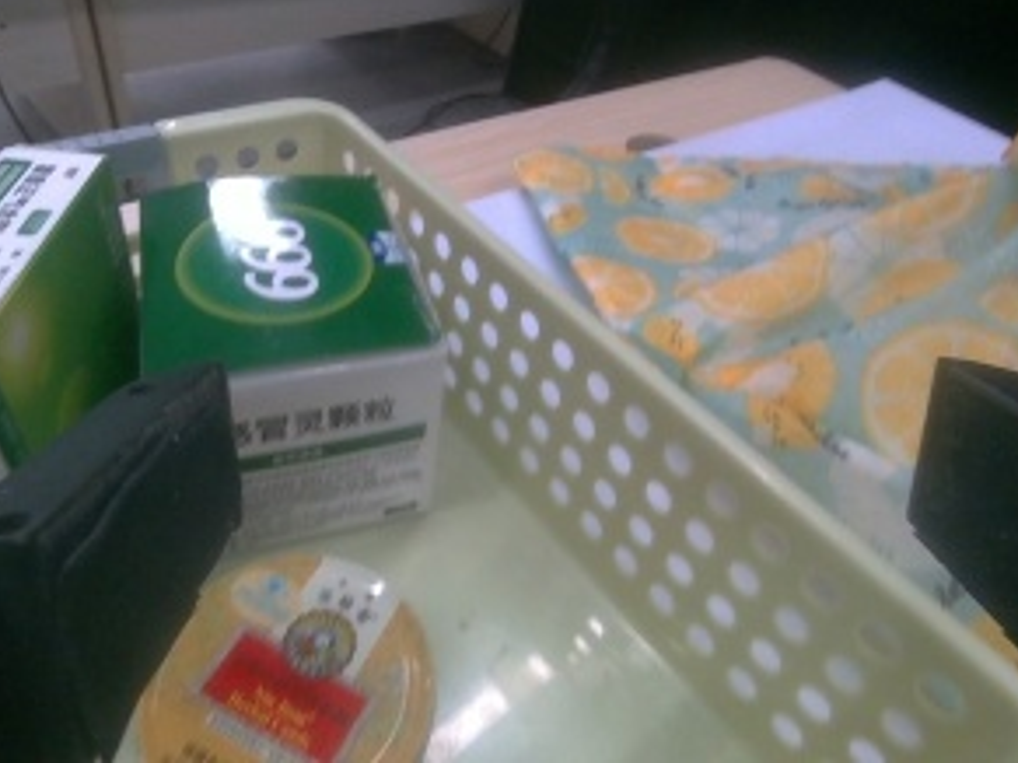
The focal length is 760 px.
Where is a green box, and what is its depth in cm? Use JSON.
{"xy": [281, 295], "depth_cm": 20.7}
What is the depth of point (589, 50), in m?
1.513
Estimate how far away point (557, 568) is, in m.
0.245
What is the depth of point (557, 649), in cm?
22.6
